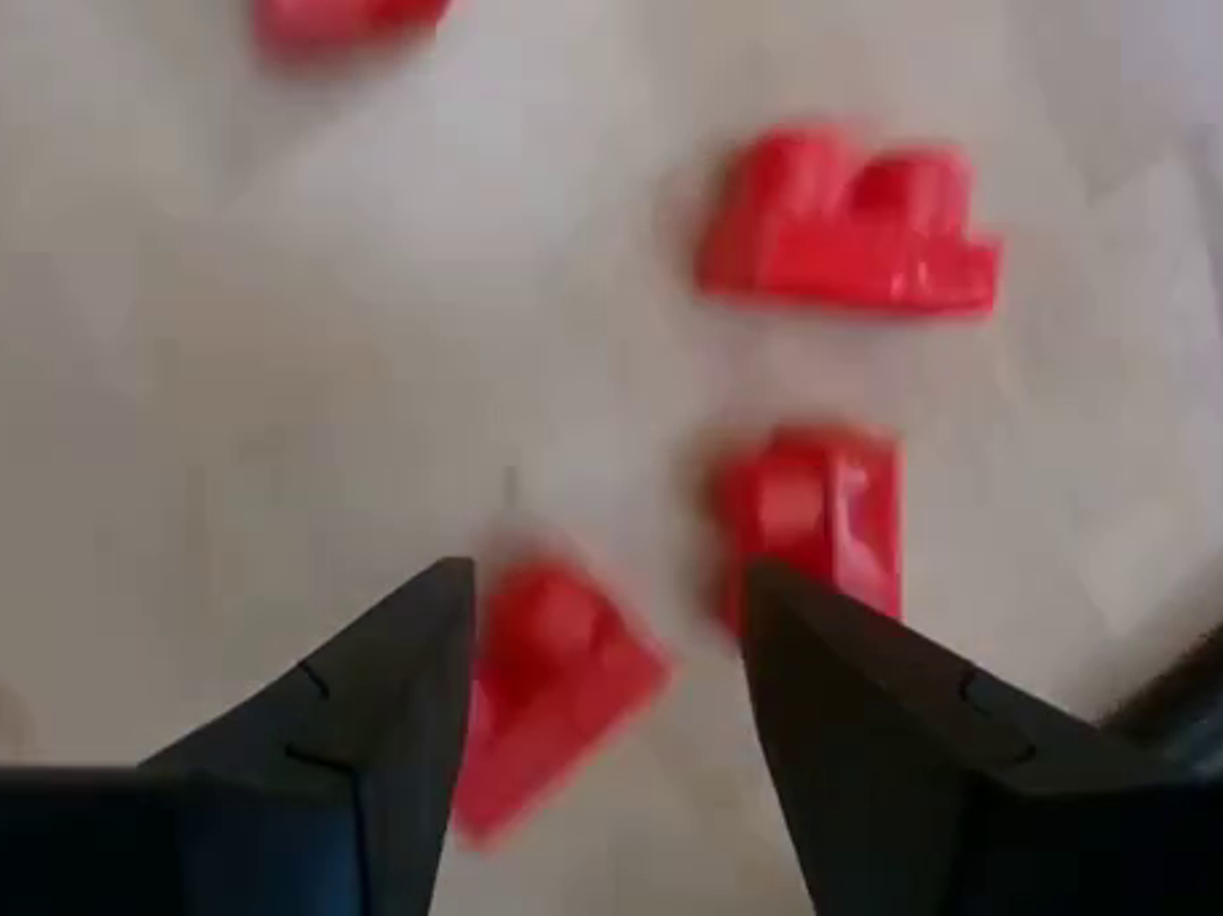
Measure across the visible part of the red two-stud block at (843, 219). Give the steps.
Actual span ≈ 5.8 cm
Edge pixels: (721, 208), (963, 230)
Span in pixels = √((963 - 721)² + (230 - 208)²) = 243 px
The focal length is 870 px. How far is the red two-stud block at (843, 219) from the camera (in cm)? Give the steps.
Depth = focal length × actual span / span in pixels = 870 × 5.8 / 243 = 20.8 cm
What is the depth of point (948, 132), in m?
0.230
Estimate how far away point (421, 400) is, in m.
0.209
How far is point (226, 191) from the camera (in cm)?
18.8
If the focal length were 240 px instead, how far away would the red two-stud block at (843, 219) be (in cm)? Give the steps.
Depth = focal length × actual span / span in pixels = 240 × 5.8 / 243 = 5.7 cm
